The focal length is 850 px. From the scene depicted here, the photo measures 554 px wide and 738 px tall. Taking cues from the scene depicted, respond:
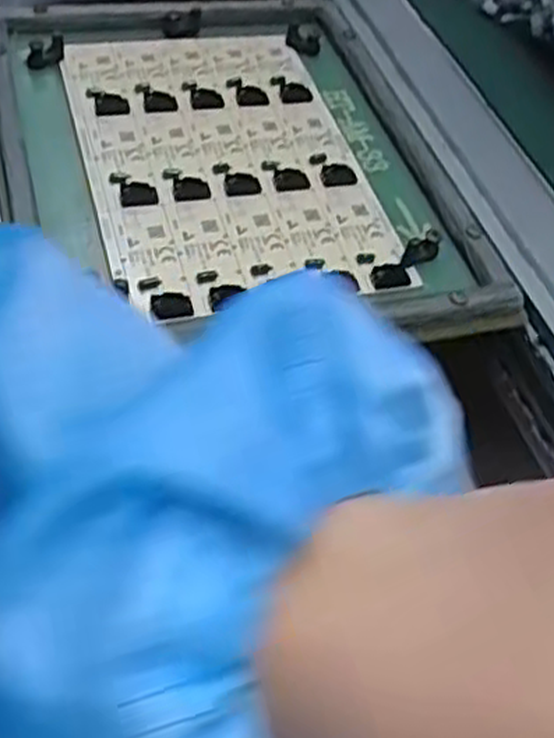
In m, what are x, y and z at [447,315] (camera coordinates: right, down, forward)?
(0.070, -0.022, 0.353)

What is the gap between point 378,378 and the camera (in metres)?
0.174

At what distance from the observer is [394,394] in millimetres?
177

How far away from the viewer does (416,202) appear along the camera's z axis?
39.4 centimetres

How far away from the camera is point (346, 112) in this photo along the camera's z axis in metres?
0.435

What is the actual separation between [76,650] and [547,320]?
0.278m

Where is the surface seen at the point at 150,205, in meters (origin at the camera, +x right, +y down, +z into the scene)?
(-0.057, -0.073, 0.372)

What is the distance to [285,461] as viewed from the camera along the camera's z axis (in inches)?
6.12

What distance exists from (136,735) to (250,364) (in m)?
0.064

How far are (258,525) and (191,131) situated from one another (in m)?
0.292

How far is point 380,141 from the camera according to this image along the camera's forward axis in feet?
1.390

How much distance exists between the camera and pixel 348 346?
0.169 m

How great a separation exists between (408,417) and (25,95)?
1.028 ft

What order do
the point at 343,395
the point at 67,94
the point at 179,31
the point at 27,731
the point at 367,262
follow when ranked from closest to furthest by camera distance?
the point at 27,731 → the point at 343,395 → the point at 367,262 → the point at 67,94 → the point at 179,31

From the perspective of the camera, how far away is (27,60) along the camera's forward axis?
417 mm

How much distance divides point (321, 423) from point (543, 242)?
0.274 m

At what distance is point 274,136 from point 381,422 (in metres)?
0.271

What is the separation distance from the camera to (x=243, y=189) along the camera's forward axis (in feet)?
1.256

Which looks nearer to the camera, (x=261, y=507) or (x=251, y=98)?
(x=261, y=507)

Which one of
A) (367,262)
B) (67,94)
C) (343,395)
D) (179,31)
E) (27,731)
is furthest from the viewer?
(179,31)

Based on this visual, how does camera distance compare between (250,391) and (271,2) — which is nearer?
(250,391)

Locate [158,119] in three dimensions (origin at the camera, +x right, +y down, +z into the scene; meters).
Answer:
(-0.058, -0.122, 0.406)
